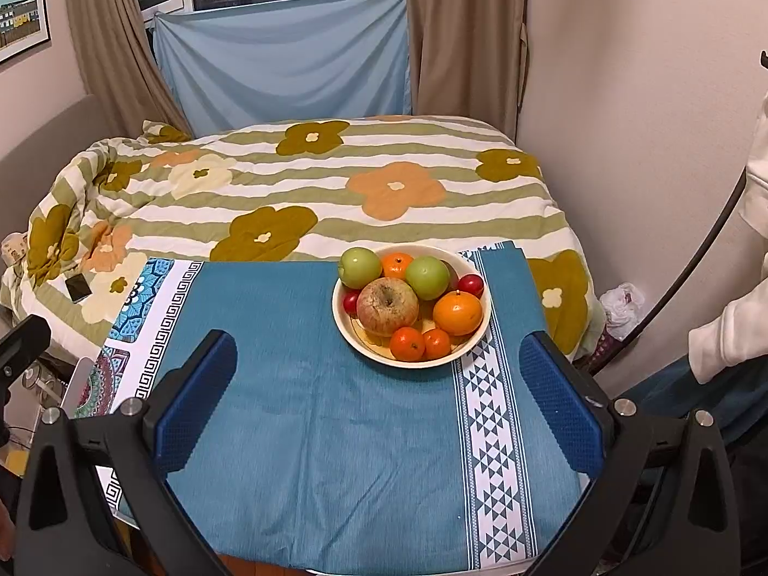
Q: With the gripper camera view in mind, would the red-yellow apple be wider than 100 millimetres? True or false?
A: False.
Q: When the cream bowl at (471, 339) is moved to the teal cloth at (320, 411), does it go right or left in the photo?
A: Left.
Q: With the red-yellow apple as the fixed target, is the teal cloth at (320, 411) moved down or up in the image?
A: Up.
